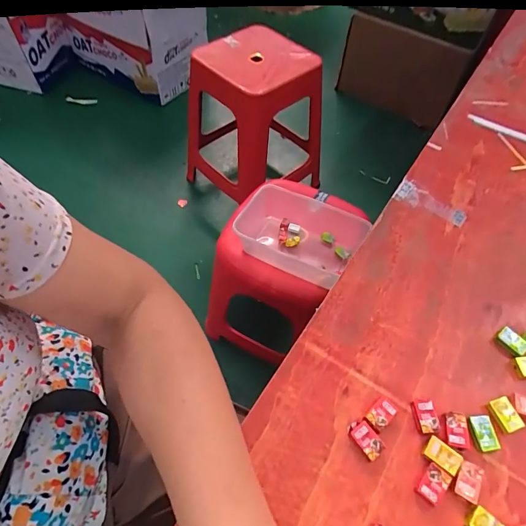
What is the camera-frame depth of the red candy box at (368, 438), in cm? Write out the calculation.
Opposite edges: (353, 422), (379, 455)
True span parallel to the image plane ≈ 3.3 cm
Apparent span = √((379 − 353)² + (455 − 422)²) = 42 px
Focal length ≈ 380 px
Depth = focal length × true span ÷ apparent span = 380 × 3.3 ÷ 42 = 29.9 cm
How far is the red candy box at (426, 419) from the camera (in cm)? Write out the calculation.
Opposite edges: (420, 399), (432, 434)
True span parallel to the image plane ≈ 2.9 cm
Apparent span = √((432 − 420)² + (434 − 399)²) = 37 px
Depth = focal length × true span ÷ apparent span = 380 × 2.9 ÷ 37 = 29.8 cm
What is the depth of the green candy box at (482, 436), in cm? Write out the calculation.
Opposite edges: (476, 415), (490, 452)
True span parallel to the image plane ≈ 3.1 cm
Apparent span = √((490 − 476)² + (452 − 415)²) = 40 px
Depth = focal length × true span ÷ apparent span = 380 × 3.1 ÷ 40 = 29.4 cm
